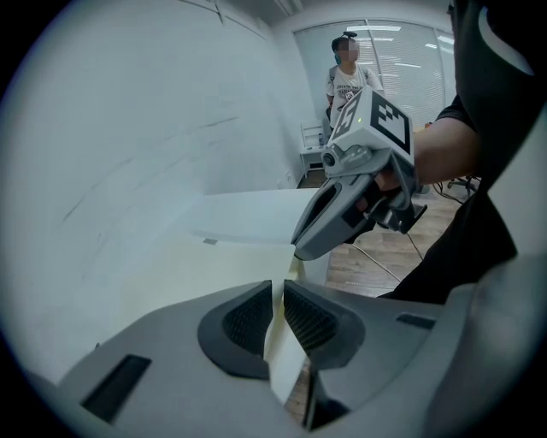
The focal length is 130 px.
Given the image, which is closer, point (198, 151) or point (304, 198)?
point (304, 198)

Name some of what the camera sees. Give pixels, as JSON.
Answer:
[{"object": "person", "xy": [346, 81]}]

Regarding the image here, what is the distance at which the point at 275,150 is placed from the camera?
1.230 meters

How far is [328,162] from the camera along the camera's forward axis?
144 mm

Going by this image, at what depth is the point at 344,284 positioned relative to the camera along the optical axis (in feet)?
2.591

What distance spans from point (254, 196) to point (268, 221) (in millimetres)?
157

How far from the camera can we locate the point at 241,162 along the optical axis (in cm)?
82.4

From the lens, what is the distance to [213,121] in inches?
23.12

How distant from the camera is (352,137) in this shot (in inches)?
3.80

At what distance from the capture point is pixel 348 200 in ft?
0.325

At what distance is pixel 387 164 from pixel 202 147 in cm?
73.7

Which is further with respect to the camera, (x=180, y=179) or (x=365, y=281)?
(x=365, y=281)

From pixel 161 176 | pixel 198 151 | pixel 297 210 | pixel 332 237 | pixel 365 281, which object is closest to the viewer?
pixel 332 237

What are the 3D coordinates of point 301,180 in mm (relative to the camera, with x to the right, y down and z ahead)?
(408, -582, 1988)

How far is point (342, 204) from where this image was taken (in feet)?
0.336

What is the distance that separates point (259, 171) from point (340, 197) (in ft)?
3.244

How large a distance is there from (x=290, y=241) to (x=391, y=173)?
19.3 centimetres

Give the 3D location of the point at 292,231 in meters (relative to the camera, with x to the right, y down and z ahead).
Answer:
(0.035, 0.029, 0.263)
